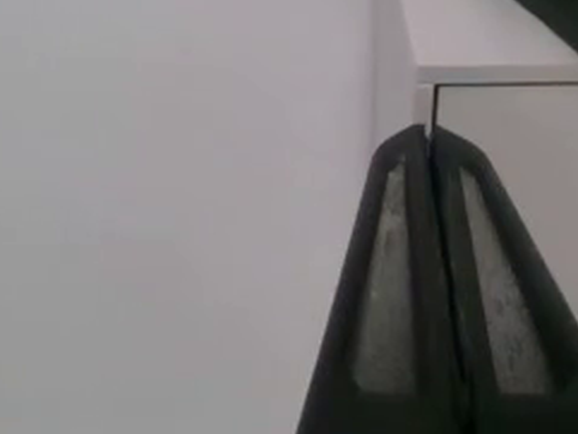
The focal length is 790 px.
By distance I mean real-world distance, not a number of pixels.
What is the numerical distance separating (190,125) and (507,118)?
1.154 ft

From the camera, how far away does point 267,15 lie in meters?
0.582

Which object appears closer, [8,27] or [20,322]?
[8,27]

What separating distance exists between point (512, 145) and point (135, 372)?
56.4 centimetres

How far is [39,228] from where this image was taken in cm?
70.1

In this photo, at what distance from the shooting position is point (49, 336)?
77.8 centimetres

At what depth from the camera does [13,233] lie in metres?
0.704

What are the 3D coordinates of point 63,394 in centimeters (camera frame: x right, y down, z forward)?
(-23.2, 18.2, 82.8)

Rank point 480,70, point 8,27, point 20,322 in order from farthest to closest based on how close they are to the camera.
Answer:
point 20,322
point 8,27
point 480,70

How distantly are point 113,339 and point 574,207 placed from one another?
53.0 cm

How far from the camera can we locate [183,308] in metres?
0.756

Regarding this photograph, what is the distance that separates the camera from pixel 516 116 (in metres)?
0.335

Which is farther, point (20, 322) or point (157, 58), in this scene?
point (20, 322)

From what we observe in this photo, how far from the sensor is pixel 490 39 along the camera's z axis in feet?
1.106

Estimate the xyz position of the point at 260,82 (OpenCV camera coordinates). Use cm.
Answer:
(-2.3, -10.6, 61.3)

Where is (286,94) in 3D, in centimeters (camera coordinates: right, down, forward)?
(-0.3, -9.8, 61.9)

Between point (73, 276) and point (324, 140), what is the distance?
0.271 m

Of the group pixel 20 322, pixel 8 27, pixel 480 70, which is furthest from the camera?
pixel 20 322

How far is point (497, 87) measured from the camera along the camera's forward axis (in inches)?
12.83

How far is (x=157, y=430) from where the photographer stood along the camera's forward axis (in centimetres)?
86.2

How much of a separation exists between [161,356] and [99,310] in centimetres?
8.1

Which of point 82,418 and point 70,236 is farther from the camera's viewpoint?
point 82,418

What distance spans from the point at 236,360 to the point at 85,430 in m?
0.197
